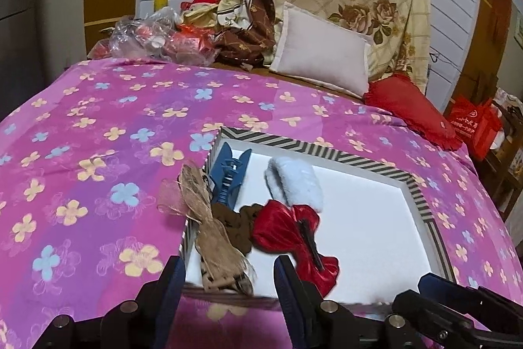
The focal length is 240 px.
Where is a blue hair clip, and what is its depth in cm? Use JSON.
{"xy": [229, 170], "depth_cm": 24.8}
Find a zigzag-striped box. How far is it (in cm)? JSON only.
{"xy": [379, 226], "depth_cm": 27.7}
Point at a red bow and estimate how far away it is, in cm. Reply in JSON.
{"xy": [278, 226], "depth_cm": 22.0}
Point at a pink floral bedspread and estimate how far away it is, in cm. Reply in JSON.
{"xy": [57, 227], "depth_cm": 21.9}
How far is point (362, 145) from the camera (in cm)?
42.6
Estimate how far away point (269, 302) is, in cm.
17.2
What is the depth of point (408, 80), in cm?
71.4
